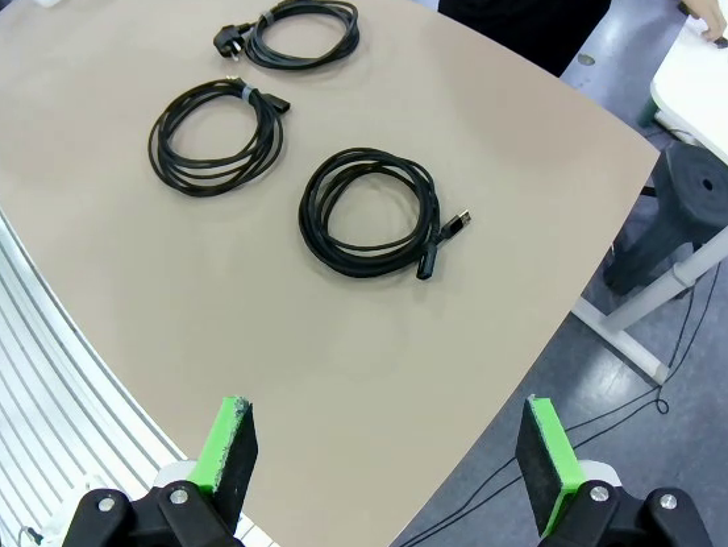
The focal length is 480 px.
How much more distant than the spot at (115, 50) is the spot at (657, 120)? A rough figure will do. approx. 99 cm
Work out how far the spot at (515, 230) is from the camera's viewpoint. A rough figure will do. approx. 45 cm
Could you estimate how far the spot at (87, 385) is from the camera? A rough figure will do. approx. 55 cm
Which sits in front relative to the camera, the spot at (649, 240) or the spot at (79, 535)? the spot at (79, 535)
